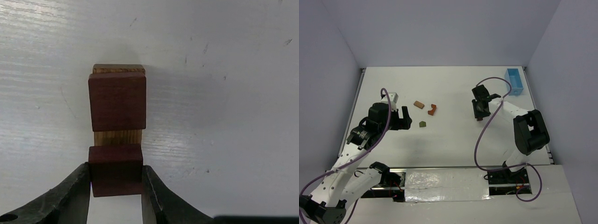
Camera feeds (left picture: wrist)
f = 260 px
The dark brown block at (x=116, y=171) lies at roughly 0.145 meters from the camera.
